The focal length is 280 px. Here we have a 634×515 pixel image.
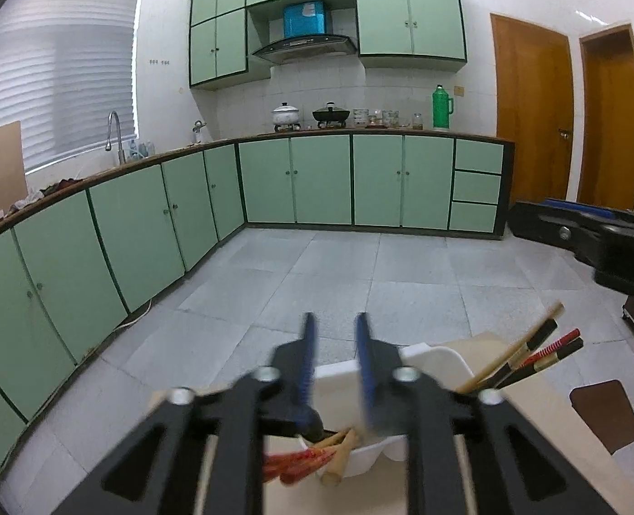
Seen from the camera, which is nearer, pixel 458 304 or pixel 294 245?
pixel 458 304

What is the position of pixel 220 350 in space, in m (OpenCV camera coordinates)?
(-0.408, 0.391, 1.081)

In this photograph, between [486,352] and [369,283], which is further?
[369,283]

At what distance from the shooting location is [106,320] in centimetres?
106.4

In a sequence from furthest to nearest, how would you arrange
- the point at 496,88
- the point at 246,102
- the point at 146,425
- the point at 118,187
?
the point at 246,102 → the point at 496,88 → the point at 118,187 → the point at 146,425

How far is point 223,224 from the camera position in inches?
80.43

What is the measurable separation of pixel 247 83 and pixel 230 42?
1.877ft

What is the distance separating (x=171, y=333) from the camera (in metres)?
1.18

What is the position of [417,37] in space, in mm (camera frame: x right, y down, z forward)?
(675, -1556, 1409)

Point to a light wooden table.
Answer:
[577, 441]

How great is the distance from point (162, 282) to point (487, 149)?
224.7cm

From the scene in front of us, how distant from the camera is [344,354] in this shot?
1042mm

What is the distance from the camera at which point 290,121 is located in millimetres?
2087

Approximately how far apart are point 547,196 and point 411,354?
2846mm

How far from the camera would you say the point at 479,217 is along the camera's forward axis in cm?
180.0

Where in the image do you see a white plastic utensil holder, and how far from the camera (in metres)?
(434, 358), 0.226 metres

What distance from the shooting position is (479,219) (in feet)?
5.92

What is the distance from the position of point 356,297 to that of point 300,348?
1.30 meters

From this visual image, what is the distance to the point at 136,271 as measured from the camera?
4.098 ft
